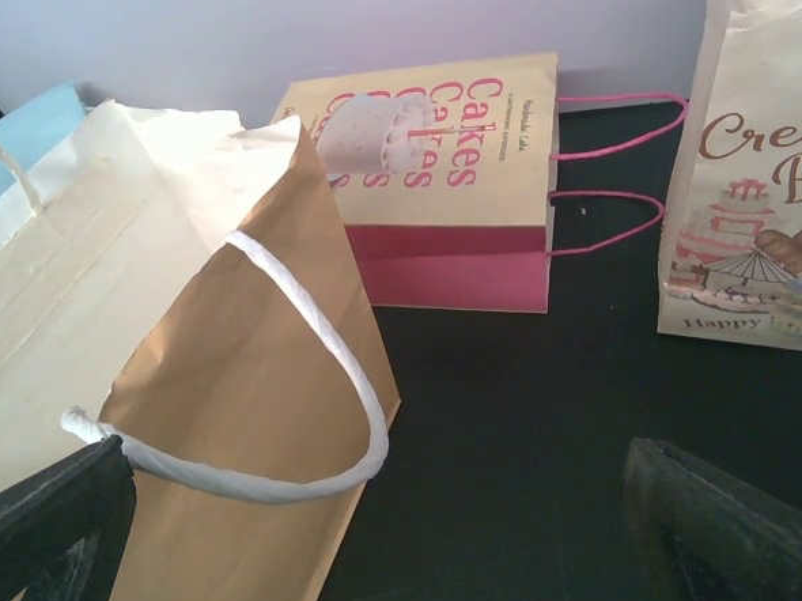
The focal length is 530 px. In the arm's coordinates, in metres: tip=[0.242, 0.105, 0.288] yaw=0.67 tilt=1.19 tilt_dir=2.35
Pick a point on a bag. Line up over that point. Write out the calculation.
Bag: at (90, 286)
Where the gripper would land: below the image
Error right in the image ≈ -0.163 m
Error up in the image ≈ 0.133 m
Image right, in the arm's axes = (cos(yaw), sin(yaw)) = (cos(0.67), sin(0.67)) = (0.784, 0.621)
Image up, in the arm's axes = (-sin(yaw), cos(yaw)) = (-0.621, 0.784)
Move = error right × image right + error up × image up = -0.163 × (0.784, 0.621) + 0.133 × (-0.621, 0.784) = (-0.210, 0.003) m
Target = tip + move = (0.242, 0.105) + (-0.210, 0.003) = (0.032, 0.108) m
Length of the move = √((-0.210)² + 0.003²) = 0.210 m
Lined up before moving (within 0.02 m)? 0.210 ≥ 0.02, so no
